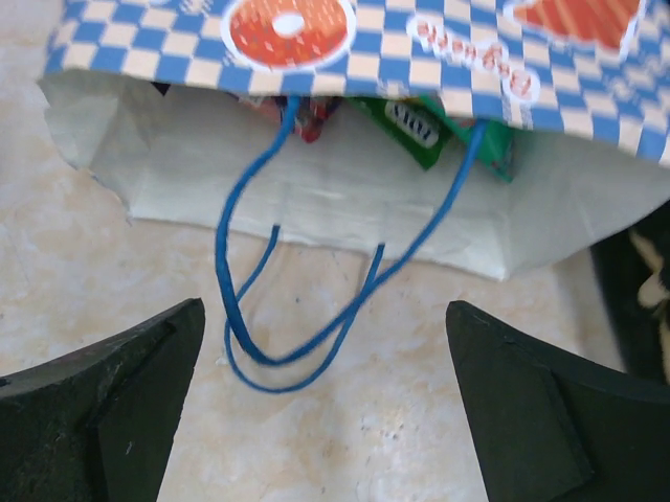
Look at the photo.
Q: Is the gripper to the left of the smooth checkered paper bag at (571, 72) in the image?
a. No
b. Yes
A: b
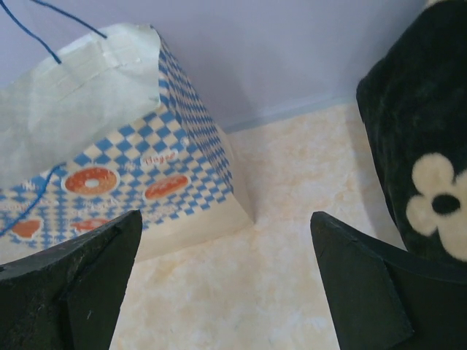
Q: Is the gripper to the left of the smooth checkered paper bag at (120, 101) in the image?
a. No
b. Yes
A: a
